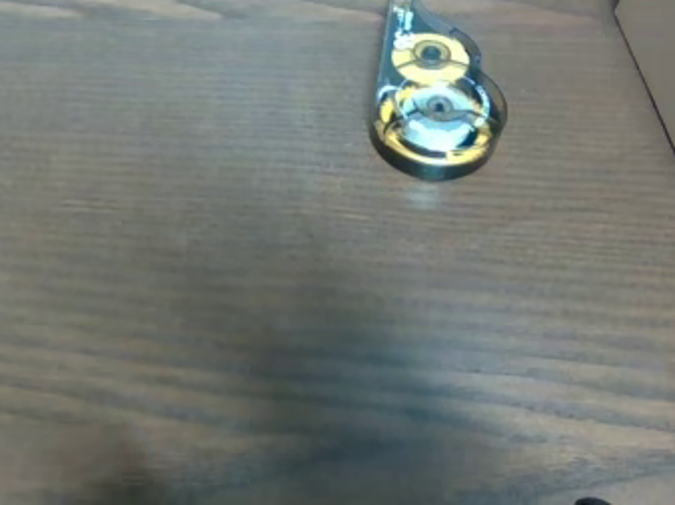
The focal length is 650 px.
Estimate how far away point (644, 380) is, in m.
0.192
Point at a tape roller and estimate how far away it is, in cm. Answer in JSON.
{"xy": [438, 100], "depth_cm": 23.1}
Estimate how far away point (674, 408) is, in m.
0.187
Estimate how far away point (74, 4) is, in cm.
28.1
